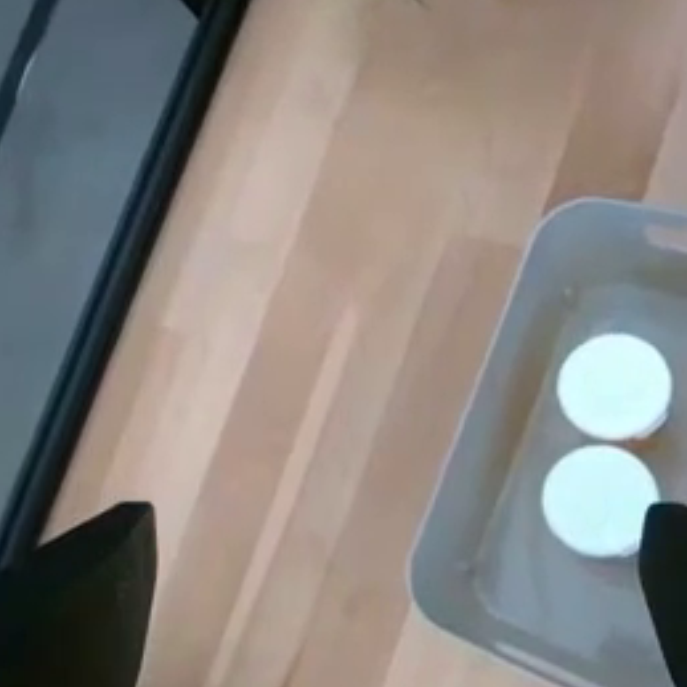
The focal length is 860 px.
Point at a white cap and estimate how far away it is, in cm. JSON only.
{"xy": [598, 484], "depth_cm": 36.2}
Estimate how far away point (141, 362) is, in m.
0.548
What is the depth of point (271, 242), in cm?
53.2
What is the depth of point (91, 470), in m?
0.541
